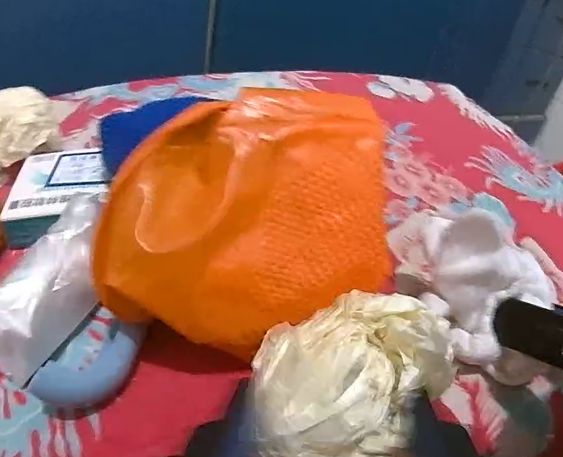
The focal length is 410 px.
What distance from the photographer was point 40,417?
0.112 metres

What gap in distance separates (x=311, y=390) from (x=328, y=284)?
0.037 m

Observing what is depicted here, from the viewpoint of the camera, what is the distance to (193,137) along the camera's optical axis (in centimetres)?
11.8

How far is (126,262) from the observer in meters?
0.108

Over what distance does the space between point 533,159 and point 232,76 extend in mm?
251

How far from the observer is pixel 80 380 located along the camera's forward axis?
0.108m

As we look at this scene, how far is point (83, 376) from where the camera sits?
4.30 inches

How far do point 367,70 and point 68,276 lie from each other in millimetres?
651

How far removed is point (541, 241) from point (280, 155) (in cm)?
18.0

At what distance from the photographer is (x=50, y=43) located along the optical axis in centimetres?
37.6

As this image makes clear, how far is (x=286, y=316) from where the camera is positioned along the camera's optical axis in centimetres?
12.1

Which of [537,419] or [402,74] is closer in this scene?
[537,419]

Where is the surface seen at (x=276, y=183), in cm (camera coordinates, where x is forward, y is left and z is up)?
(11.9, 0.2, 1.3)

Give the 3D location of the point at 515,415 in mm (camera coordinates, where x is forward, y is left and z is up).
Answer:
(127, -91, -72)

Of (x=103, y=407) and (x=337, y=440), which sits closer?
(x=337, y=440)

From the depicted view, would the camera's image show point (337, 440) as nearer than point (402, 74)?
Yes

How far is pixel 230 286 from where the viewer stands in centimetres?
11.6

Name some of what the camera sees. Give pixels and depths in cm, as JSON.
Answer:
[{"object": "cream crumpled plastic wad", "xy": [351, 381], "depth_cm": 9.4}]
